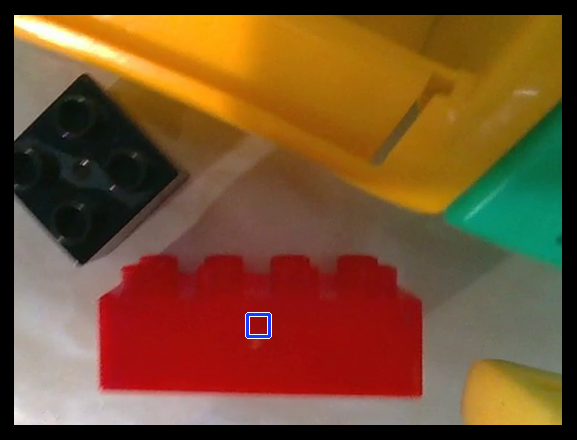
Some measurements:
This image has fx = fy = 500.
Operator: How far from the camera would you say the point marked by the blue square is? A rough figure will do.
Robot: Approx. 0.10 m.
